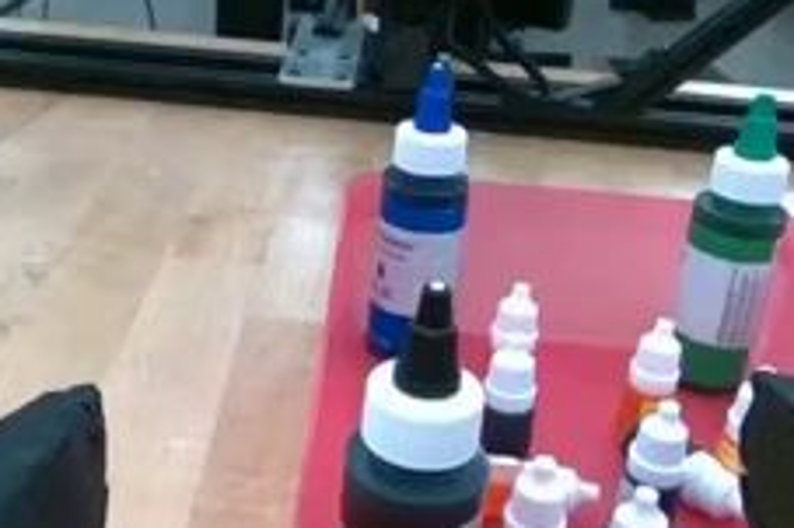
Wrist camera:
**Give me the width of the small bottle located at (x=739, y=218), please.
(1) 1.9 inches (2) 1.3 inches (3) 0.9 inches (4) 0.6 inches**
2

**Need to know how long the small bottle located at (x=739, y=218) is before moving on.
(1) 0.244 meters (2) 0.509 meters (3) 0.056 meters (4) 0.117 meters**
4

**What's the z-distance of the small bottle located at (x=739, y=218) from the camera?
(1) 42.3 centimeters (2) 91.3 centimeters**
1

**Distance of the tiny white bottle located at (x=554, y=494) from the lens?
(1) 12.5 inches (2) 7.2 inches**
1

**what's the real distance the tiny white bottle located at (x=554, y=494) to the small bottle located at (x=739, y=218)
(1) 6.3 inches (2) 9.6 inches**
1

